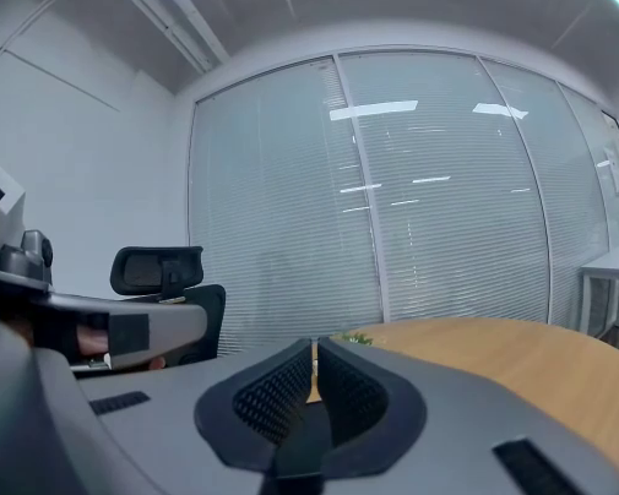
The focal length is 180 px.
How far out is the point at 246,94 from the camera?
0.989 meters

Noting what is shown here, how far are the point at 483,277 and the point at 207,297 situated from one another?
1217 millimetres

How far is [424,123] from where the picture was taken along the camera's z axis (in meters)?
0.773

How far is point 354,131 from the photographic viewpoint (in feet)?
2.765

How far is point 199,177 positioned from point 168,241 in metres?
0.457

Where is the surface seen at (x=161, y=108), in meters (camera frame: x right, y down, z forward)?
(-1.177, -1.105, 1.038)

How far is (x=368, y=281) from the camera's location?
0.803m

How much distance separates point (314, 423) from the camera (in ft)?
0.713

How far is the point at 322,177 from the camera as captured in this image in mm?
867

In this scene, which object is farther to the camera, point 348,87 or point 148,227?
point 148,227

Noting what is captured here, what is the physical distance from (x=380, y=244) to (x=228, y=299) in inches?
32.40

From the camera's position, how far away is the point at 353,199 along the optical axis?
2.731 ft

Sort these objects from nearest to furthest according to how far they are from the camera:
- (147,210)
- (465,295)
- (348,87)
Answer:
(465,295)
(348,87)
(147,210)

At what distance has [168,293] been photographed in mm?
478

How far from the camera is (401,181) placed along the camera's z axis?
2.587ft

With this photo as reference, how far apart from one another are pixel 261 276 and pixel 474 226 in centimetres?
107.5

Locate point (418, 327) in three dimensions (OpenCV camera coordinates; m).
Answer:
(0.422, 0.311, 0.624)

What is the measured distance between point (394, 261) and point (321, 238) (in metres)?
0.344

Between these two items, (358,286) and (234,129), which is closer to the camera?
(358,286)

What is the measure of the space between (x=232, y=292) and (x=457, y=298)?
3.691ft

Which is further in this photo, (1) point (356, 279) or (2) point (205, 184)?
(2) point (205, 184)

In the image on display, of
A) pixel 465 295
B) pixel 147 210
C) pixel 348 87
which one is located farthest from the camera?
pixel 147 210

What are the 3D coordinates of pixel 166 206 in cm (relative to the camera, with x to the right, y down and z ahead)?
(-95.4, -27.5, 104.9)
